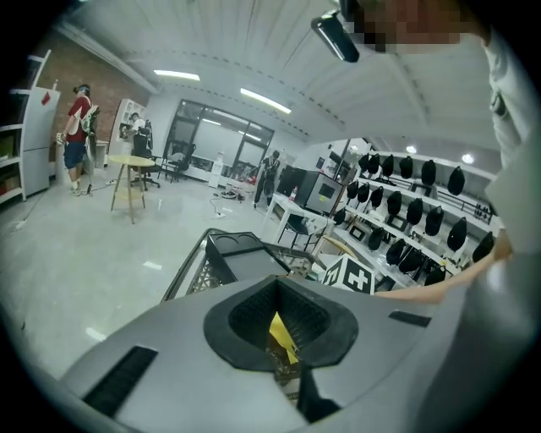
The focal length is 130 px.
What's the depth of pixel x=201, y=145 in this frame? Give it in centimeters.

about 369 cm

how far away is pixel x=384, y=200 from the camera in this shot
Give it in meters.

about 1.26 m

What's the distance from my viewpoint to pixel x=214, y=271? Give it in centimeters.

about 39 cm

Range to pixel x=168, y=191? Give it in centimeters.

about 226 cm

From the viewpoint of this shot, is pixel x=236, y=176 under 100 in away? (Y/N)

N

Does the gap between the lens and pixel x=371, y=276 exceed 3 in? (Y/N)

Y

